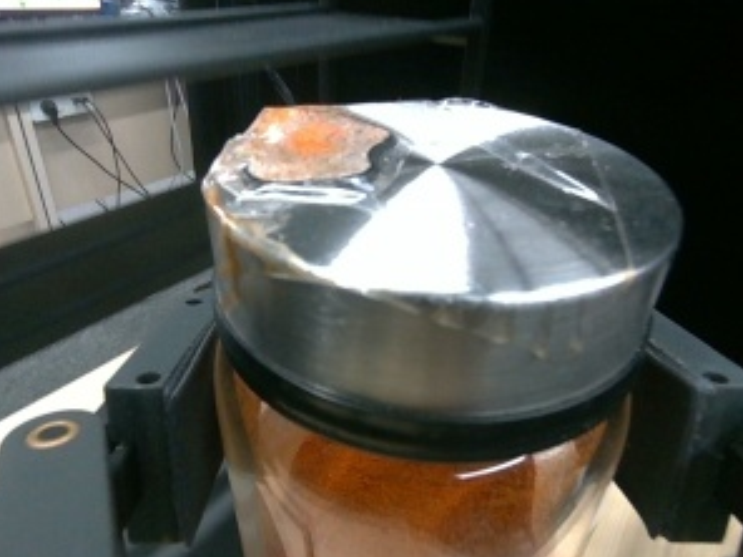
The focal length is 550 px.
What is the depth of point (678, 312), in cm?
108.8
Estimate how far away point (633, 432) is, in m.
0.08
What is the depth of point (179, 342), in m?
0.08
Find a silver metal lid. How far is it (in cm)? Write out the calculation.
Pixel: (445, 237)
Opposite edges: (217, 260), (668, 260)
Span in pixels = 668 − 217 = 451 px
Actual span ≈ 5.3 cm
Depth = focal length × actual span / span in pixels = 550 × 5.3 / 451 = 6.5 cm
